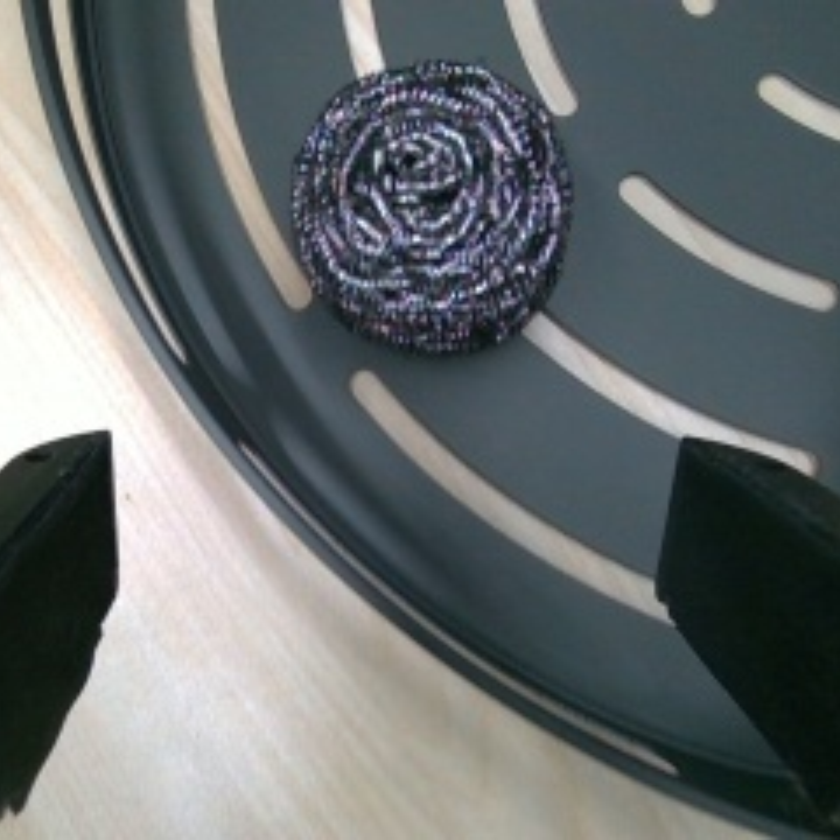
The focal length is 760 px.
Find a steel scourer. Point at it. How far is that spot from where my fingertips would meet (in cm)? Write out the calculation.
Where the fingertips would meet: pixel (373, 463), depth ≈ 11.2 cm
Steel scourer: pixel (432, 201), depth ≈ 14.9 cm
Ahead = object depth − fingertip depth = 14.9 − 11.2 = 3.7 cm
Right of the fingertips ≈ 1.4 cm
Down from the fingertips ≈ -4.9 cm
Straight-line distance = √(ahead² + right² + down²) = √(3.7² + 1.4² + (-4.9)²) = 6.3 cm
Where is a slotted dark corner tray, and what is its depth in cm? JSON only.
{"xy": [691, 159], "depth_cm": 18.3}
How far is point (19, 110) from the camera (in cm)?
20.3
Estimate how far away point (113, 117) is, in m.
0.20
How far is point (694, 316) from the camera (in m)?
0.18
